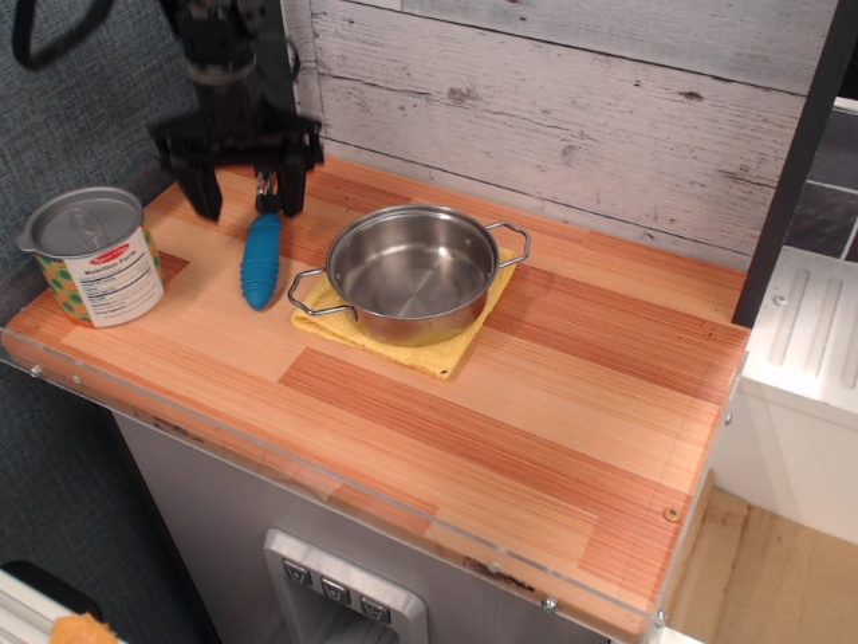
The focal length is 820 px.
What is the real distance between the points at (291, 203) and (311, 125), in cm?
5.5
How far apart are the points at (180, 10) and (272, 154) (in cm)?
10.3
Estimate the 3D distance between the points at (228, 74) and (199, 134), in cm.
5.3
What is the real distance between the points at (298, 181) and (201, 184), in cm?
5.9
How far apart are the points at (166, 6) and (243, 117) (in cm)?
7.1
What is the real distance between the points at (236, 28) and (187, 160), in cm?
9.1
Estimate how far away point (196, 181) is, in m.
0.50
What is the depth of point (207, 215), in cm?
52.0
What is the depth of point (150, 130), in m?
0.48
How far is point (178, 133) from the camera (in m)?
0.48
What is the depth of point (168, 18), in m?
0.42
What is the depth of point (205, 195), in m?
0.51
